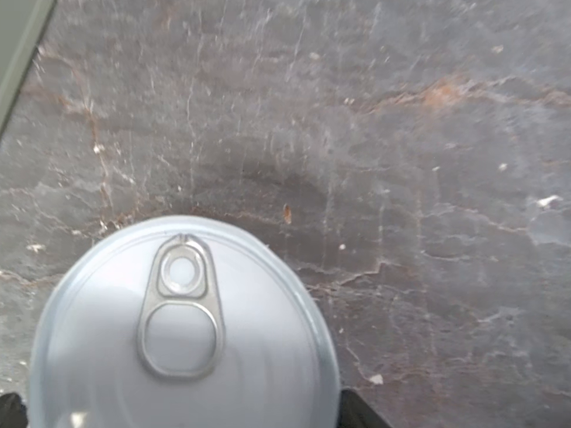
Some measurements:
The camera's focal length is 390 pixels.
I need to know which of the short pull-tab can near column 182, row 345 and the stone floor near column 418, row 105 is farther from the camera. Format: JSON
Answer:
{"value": "stone floor"}
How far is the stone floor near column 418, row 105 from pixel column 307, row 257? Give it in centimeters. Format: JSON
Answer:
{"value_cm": 7.7}
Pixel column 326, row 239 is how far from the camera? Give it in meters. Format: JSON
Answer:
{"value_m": 0.169}
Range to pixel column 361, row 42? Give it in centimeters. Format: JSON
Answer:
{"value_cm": 18.6}
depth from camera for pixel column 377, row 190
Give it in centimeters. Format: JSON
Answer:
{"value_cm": 17.6}
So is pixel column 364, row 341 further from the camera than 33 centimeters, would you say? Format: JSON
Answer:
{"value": false}
